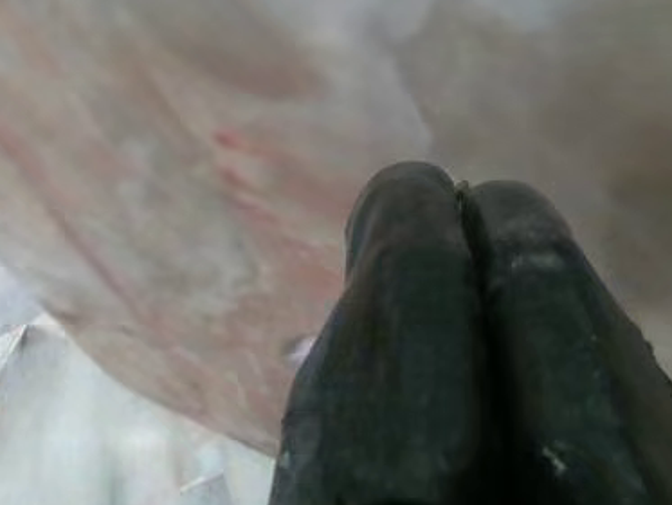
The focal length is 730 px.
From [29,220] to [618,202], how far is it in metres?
0.377

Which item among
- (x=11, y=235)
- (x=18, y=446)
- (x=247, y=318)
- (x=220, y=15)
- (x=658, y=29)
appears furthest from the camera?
(x=18, y=446)

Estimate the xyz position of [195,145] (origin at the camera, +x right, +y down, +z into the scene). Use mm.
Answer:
(-51, -40, 264)

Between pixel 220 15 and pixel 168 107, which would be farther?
pixel 168 107

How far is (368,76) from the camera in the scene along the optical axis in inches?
7.20

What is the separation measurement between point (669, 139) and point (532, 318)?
10.6 centimetres

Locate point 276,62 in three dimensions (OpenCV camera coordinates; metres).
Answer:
(-0.017, -0.053, 0.197)

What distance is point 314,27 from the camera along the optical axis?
0.178 m

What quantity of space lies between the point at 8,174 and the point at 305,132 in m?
0.239

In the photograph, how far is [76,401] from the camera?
39.05 inches

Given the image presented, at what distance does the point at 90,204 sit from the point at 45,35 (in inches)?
5.22

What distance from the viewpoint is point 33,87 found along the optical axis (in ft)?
0.957

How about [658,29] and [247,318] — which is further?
[247,318]

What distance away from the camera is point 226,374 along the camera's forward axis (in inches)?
19.79

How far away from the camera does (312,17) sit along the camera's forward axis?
0.573 ft

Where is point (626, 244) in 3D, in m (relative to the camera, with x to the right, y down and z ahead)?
(0.077, -0.002, 0.187)

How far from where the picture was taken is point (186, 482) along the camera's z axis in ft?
2.979

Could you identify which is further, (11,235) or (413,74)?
(11,235)

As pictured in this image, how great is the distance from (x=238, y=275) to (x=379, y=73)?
0.622ft

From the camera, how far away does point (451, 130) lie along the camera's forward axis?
18.4 centimetres

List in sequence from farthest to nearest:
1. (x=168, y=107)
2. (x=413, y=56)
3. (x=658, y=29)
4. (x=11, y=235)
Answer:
(x=11, y=235) → (x=168, y=107) → (x=413, y=56) → (x=658, y=29)

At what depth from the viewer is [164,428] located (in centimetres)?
94.6

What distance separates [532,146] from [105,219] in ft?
0.864
